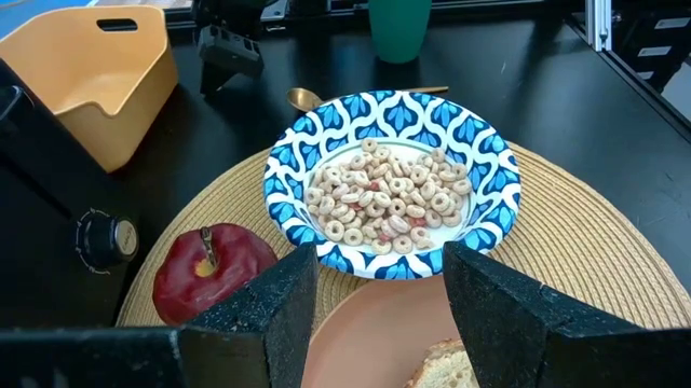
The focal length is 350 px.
Query: Going by the picture, should the small red apple near x=211, y=264 be shifted left or right to make it less off-centre?
A: left
B: right
Result: B
Query: Is the small red apple near x=211, y=264 closer to the image's right edge than to its left edge?
A: yes
B: no
Result: B
